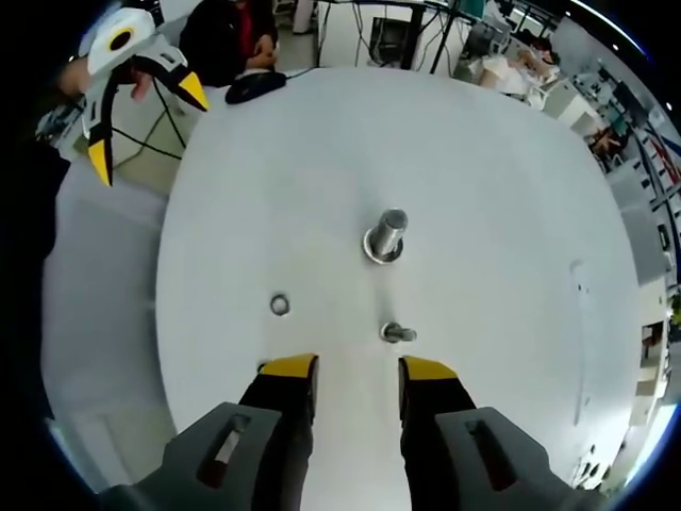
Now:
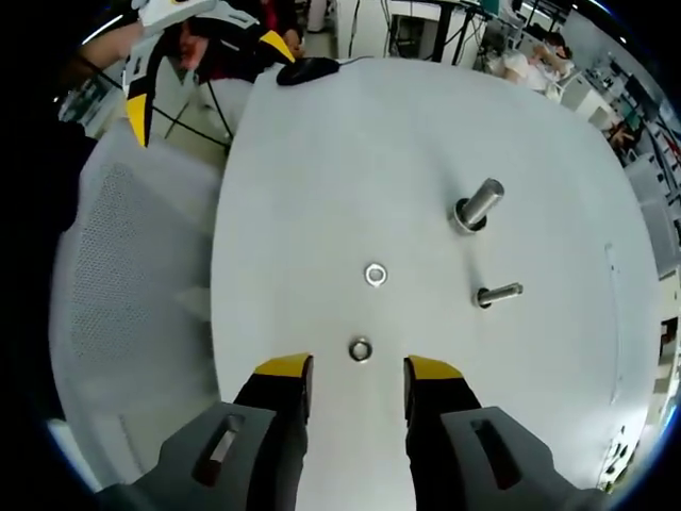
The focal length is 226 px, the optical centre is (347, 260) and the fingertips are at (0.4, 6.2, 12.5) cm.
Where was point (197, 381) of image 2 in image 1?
[148, 389]
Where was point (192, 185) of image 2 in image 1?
[141, 211]
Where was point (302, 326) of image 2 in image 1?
[220, 348]
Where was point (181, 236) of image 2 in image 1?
[133, 258]
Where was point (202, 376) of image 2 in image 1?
[152, 386]
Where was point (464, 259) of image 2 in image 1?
[375, 290]
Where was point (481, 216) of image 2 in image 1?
[391, 248]
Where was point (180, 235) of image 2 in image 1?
[132, 258]
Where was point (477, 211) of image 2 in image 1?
[385, 243]
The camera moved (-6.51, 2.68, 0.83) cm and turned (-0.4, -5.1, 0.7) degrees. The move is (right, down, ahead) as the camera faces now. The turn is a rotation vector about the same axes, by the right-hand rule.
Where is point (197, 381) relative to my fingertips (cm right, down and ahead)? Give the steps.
In image 1: (148, 389)
Lens distortion: too large to triangulate
Depth ~ 16.6 cm
Right of the camera ~ -15.2 cm
Down from the camera ~ 12.3 cm
From the fingertips = (right, down, depth) - fingertips = (-15.2, 12.3, 16.6) - (0.4, 6.2, 12.5) = (-15.6, 6.1, 4.1) cm
Between the fingers? no
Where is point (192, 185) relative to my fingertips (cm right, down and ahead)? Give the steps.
In image 1: (141, 211)
Lens distortion: large, but it has little effect on this depth
Without the rotation = (141, 211) rotated by (0.4, 5.1, -0.7) degrees = (174, 215)
Parallax in y = 215 - 185 = 30 px
Pixels from centre = 215 - 260 = -45 px
Depth = (focal length * move down - pixels from centre * move ahead) / parallax = (226 * 2.68 - (-45) * 0.83) / 30 = (605.68 - (-37.35)) / 30 = 643.03 / 30 = 21.4 cm
Right of the camera ~ -18.8 cm
Down from the camera ~ -9.0 cm
From the fingertips = (right, down, depth) - fingertips = (-18.8, -9.0, 21.4) - (0.4, 6.2, 12.5) = (-19.2, -15.2, 8.9) cm
Between the fingers? no
